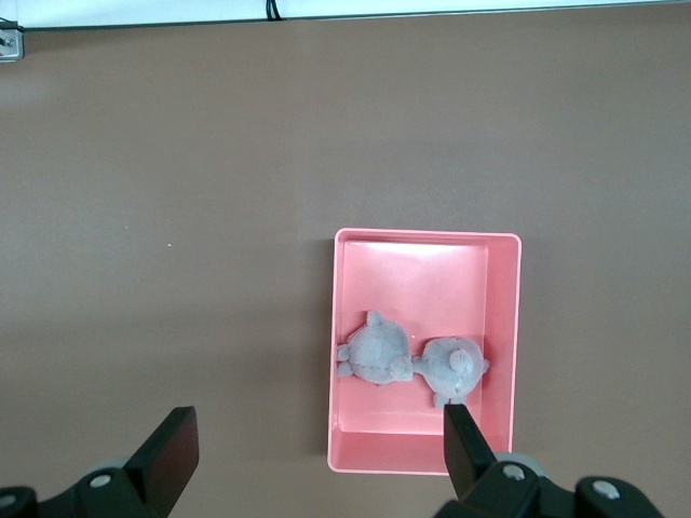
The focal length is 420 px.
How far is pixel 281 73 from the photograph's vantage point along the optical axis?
0.630 m

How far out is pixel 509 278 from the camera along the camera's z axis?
565 mm

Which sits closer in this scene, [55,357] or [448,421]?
[448,421]

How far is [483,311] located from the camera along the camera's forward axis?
2.088 ft

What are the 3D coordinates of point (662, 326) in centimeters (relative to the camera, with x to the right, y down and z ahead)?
(48.1, 10.1, 63.3)

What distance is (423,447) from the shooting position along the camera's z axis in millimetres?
608

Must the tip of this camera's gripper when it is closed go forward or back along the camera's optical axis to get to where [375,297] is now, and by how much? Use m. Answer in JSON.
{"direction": "forward", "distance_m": 0.474}

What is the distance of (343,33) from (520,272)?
1.477 feet

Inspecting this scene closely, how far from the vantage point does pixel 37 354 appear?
0.645 metres

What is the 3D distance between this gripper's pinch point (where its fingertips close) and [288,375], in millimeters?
499

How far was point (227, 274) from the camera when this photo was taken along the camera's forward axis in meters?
0.639

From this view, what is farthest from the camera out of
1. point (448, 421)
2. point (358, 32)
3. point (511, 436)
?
point (358, 32)

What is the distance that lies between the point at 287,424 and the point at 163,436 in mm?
557

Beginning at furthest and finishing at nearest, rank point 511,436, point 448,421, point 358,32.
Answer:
point 358,32, point 511,436, point 448,421

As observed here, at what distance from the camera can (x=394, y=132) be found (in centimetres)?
63.1

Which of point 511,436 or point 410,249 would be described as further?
point 410,249

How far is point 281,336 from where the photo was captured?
0.641 meters

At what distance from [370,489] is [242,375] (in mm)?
268

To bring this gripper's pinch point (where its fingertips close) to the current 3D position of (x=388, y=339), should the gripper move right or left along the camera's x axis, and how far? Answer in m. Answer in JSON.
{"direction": "right", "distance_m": 0.066}

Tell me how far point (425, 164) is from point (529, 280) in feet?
0.775

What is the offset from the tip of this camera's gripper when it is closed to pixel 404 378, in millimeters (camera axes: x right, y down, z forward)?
(86, 97, 393)

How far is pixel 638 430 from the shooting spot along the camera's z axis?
2.093ft

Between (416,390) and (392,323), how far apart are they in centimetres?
12.3

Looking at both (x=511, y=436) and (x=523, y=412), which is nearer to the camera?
(x=511, y=436)

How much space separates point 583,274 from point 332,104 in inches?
18.20

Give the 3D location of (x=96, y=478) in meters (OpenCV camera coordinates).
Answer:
(-0.063, 0.055, 0.103)

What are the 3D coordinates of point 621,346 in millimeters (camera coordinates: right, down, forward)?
(419, 132, 635)
